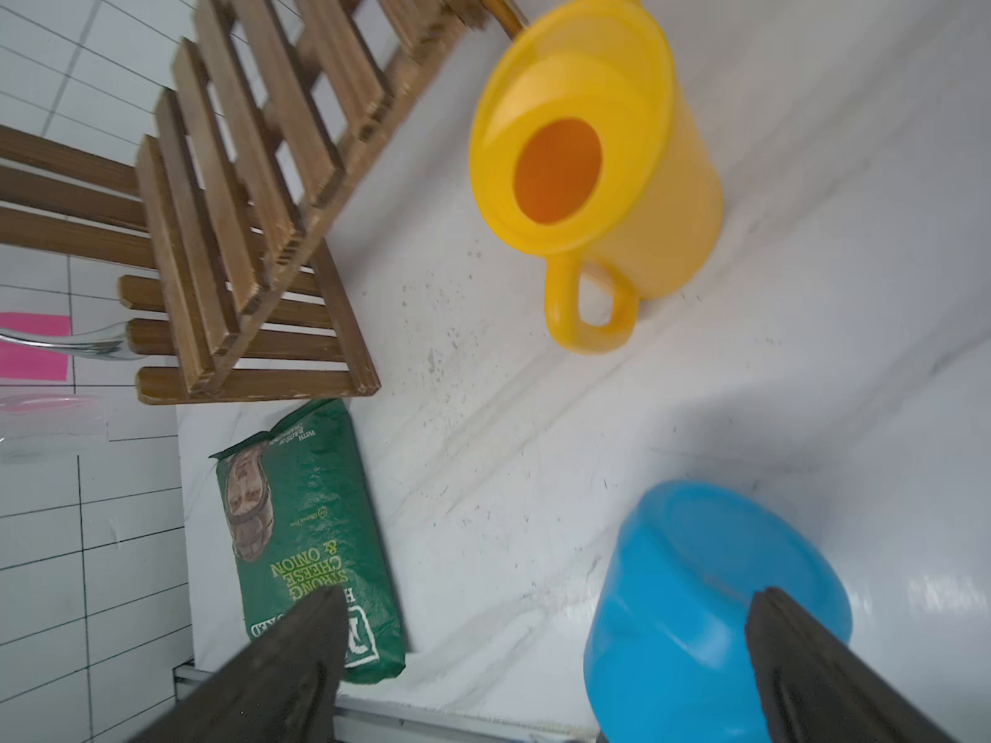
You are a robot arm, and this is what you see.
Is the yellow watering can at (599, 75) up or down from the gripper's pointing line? up
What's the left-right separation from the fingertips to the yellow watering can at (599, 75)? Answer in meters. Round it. 0.02m right
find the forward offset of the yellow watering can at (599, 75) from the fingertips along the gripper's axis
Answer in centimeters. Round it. 12cm
